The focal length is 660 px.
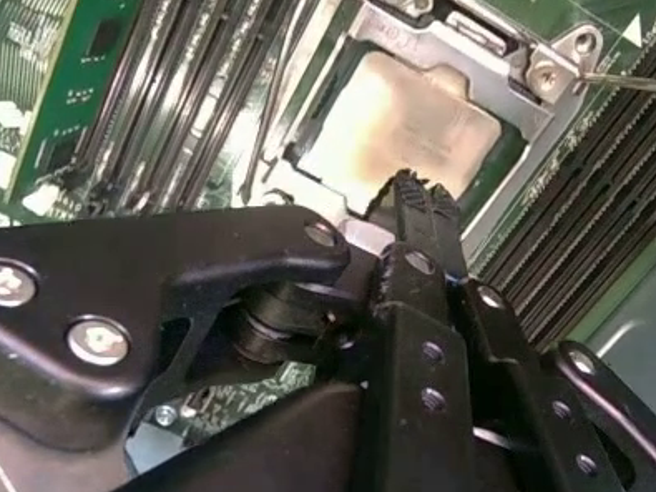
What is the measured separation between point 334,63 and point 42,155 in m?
0.078

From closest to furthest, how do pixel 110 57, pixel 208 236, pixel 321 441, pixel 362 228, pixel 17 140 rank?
pixel 321 441
pixel 208 236
pixel 362 228
pixel 110 57
pixel 17 140

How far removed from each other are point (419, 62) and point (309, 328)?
0.292 ft

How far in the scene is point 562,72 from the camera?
17.1cm

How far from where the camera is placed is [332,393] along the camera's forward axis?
8.4 cm

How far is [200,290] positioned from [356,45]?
102 millimetres

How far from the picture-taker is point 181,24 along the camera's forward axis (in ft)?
0.570

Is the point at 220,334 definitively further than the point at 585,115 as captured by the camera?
No

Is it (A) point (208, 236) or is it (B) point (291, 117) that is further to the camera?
(B) point (291, 117)

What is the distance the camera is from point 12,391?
0.067m

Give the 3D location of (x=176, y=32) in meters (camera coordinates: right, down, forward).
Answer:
(-0.039, -0.056, 0.175)

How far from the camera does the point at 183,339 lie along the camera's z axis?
3.76 inches

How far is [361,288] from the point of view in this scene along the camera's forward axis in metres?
0.115

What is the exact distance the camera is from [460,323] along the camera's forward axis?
0.118m

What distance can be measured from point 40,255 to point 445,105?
122 millimetres

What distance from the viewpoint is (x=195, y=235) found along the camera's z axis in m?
0.097

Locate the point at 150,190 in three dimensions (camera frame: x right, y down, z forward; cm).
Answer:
(-5.2, -1.6, 19.7)

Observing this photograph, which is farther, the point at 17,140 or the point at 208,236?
the point at 17,140

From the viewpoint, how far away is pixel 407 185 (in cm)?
16.1

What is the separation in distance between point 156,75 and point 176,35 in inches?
0.49

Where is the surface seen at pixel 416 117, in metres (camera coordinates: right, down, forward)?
(0.024, -0.035, 0.177)

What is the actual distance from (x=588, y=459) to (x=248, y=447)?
45 millimetres

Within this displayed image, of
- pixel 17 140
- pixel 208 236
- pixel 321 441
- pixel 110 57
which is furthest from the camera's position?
pixel 17 140
